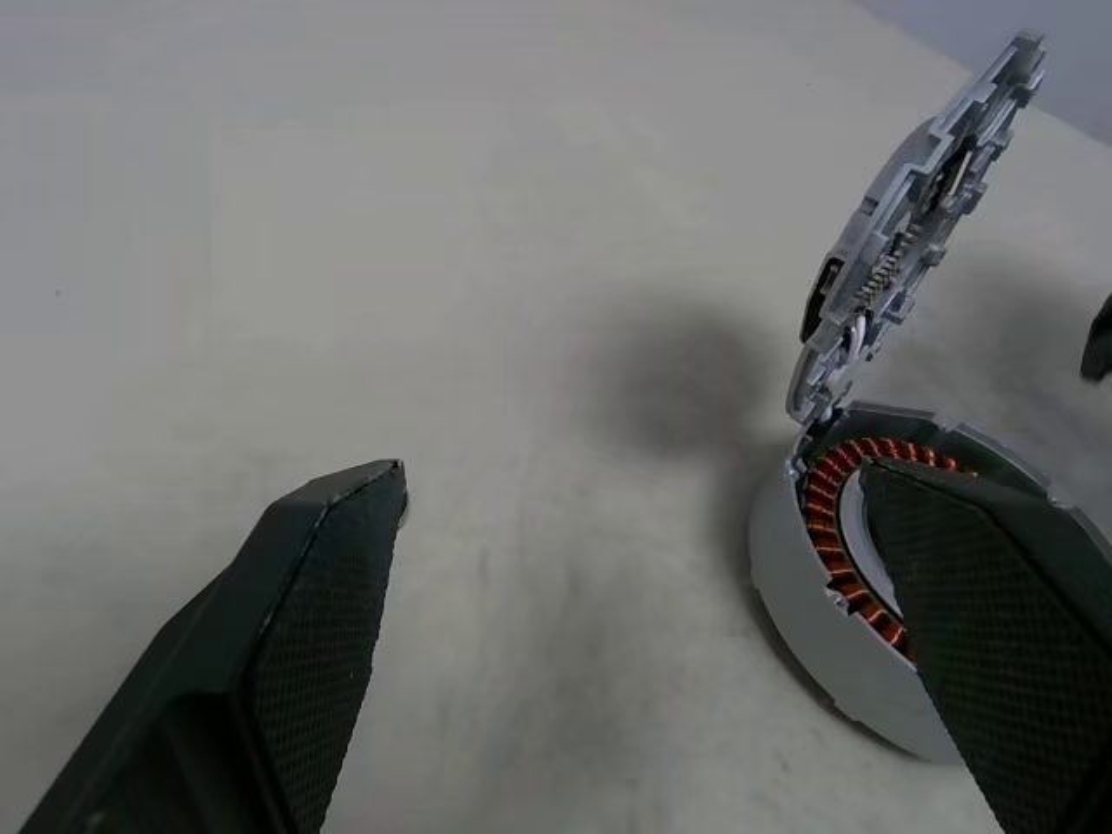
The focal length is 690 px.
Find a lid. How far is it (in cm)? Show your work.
Position in the image: (881, 233)
Opposite edges: (789, 409), (1025, 32)
Size in the image = √((1025 − 789)² + (409 − 32)²) = 445 px
Real size ≈ 7.9 cm
Depth = focal length × real size / size in the image = 690 × 7.9 / 445 = 12.2 cm
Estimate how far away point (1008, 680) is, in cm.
6.9
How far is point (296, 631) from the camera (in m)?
0.064
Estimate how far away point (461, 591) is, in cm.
13.3
